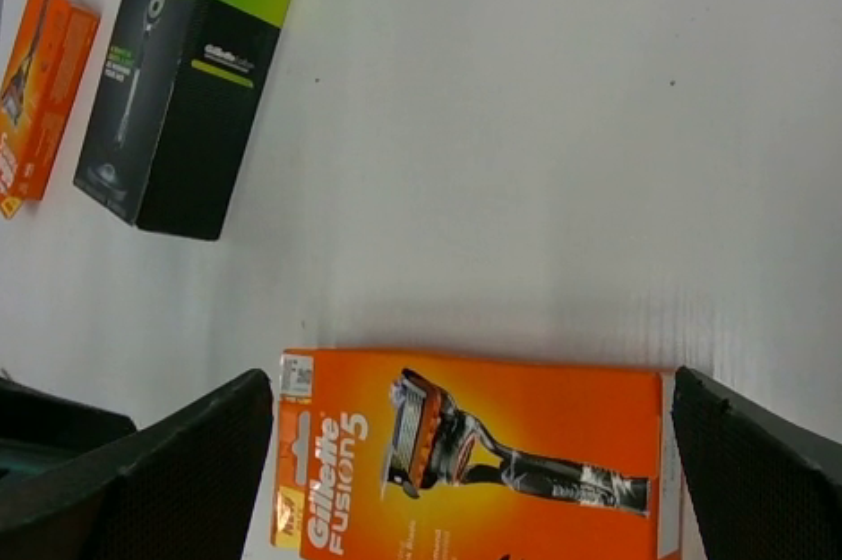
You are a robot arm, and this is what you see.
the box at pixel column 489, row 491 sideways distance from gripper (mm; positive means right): 7
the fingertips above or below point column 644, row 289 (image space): below
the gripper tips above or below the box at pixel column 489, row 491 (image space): above
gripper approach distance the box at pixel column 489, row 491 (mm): 33
